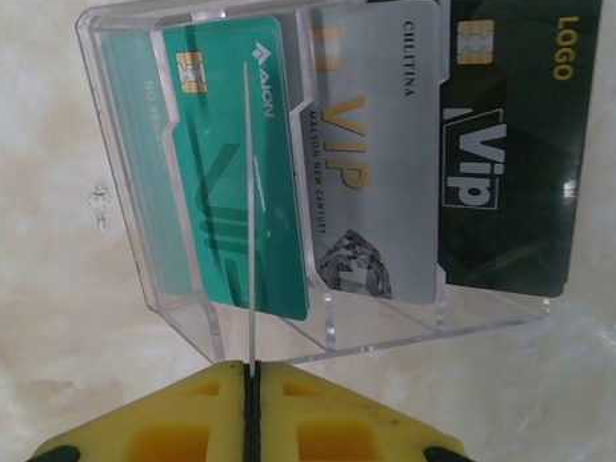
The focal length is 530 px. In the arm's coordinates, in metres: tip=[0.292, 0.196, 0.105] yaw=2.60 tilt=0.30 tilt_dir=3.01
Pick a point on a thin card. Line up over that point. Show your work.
Thin card: at (248, 213)
Going straight down, the gripper lands at: (186, 232)
Gap right in the image ≈ 0.014 m
Gap up in the image ≈ 0.011 m
Image right, in the arm's axes = (cos(yaw), sin(yaw)) = (cos(2.60), sin(2.60)) = (-0.857, 0.516)
Image up, in the arm's axes = (-sin(yaw), cos(yaw)) = (-0.516, -0.857)
Move = gap right * image right + gap up * image up = 0.014 * (-0.857, 0.516) + 0.011 * (-0.516, -0.857) = (-0.018, -0.002) m
Goal = tip + move = (0.292, 0.196) + (-0.018, -0.002) = (0.274, 0.194) m
Length of the move = sqrt((-0.018)^2 + (-0.002)^2) = 0.018 m
Lined up to begin with (within 0.02 m)? 0.018 < 0.02, so yes
